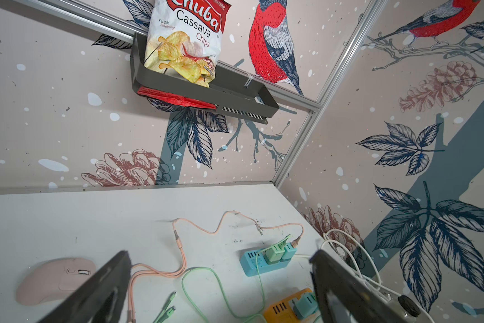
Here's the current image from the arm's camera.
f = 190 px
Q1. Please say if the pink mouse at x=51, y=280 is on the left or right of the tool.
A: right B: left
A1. B

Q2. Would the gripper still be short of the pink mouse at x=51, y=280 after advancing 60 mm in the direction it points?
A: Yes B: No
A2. A

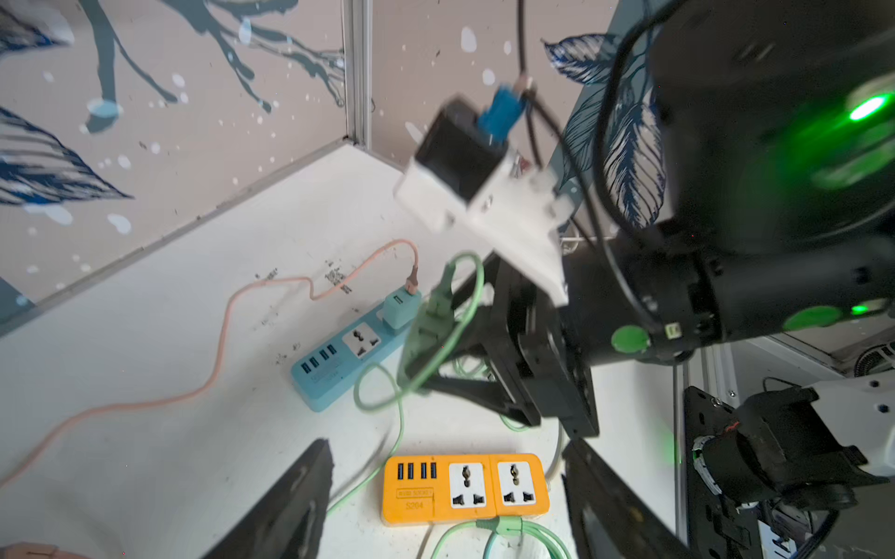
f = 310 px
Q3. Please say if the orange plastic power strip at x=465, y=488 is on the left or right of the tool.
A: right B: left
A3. A

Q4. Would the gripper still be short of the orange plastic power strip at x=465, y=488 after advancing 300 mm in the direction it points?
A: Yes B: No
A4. B

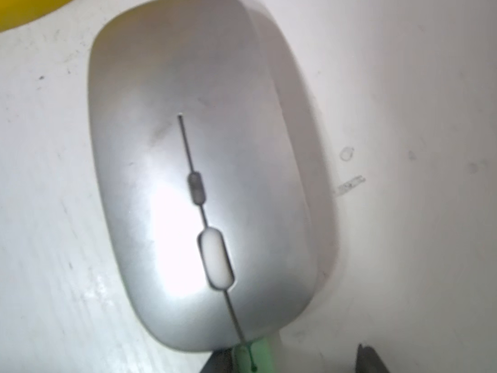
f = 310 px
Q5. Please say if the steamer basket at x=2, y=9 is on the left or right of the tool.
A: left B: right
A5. A

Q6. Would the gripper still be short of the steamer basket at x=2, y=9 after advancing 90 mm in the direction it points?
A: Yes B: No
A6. B

